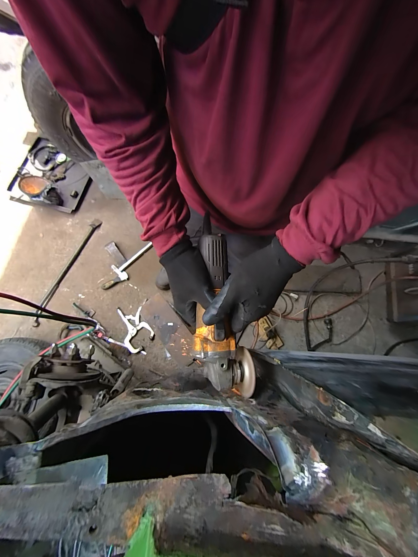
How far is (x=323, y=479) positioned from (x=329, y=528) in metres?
0.03

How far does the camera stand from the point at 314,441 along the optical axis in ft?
0.74

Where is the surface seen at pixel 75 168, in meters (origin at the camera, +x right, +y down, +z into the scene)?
(-0.908, -0.746, 1.526)

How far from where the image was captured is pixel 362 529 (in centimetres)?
17.5

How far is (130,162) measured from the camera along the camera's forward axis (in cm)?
32.3

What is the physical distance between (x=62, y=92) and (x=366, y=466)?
50.5cm

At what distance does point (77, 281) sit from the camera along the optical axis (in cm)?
128.7

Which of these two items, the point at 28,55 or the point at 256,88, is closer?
the point at 256,88

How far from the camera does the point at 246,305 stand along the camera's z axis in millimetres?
318

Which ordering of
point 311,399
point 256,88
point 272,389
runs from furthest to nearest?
point 272,389, point 311,399, point 256,88

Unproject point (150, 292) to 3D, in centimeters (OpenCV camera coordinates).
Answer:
(-32.9, 7.8, 127.3)

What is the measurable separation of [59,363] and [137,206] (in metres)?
0.64

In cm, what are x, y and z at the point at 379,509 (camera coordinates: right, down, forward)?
(13.5, 18.3, 17.8)

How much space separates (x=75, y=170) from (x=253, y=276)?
1.72 m

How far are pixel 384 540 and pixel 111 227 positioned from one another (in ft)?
5.02

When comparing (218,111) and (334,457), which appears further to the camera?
(218,111)

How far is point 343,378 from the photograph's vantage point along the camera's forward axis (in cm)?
27.9

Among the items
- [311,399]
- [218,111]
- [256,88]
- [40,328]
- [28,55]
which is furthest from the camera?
[40,328]

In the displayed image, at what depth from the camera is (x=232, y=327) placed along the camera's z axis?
371 millimetres

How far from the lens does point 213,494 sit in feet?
0.61

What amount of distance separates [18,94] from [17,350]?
82.77 inches

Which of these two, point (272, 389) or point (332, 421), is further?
point (272, 389)

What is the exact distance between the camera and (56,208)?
1.44 metres
